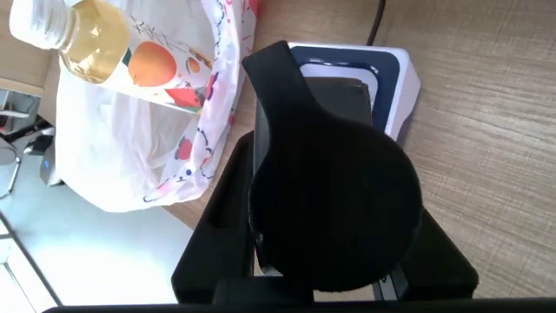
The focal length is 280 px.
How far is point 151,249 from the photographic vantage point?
4.747 feet

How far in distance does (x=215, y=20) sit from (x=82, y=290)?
2.002 meters

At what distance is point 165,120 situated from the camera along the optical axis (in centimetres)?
37.3

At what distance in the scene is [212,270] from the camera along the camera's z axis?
0.071 meters

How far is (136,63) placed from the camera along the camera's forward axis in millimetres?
240

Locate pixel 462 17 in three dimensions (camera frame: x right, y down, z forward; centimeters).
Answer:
(14.3, -10.6, 21.9)

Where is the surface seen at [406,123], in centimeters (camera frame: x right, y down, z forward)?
(10.3, -2.4, 22.9)

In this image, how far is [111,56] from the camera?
8.87 inches

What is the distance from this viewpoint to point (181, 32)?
1.254 ft

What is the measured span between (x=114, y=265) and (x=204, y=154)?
65.16 inches

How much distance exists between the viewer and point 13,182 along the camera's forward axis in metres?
2.355

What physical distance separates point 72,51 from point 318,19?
21.8 centimetres

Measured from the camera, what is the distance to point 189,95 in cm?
29.9

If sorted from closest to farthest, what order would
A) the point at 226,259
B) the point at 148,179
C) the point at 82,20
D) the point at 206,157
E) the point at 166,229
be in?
the point at 226,259, the point at 82,20, the point at 206,157, the point at 148,179, the point at 166,229

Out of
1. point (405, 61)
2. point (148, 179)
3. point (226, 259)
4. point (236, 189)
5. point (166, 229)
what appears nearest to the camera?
point (226, 259)

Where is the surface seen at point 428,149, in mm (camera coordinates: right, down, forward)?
(116, -3, 219)

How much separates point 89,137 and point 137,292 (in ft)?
4.715

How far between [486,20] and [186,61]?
0.836ft

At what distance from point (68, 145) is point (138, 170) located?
0.077 metres

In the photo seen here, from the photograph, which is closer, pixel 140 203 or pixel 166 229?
pixel 140 203

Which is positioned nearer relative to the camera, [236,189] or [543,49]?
[236,189]

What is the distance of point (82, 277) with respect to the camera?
1678 millimetres

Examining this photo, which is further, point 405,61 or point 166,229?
point 166,229
